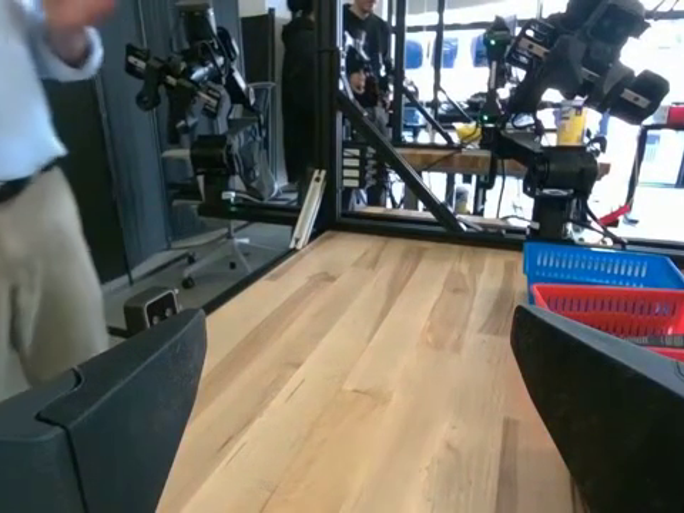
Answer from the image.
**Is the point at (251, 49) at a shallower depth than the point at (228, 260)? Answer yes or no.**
no

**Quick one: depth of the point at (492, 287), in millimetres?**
602 mm

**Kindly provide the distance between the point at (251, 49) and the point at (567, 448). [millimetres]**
3734 mm

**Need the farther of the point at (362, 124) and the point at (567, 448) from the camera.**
the point at (362, 124)

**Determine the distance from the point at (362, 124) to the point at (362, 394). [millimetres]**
482 mm

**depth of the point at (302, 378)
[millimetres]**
415 mm

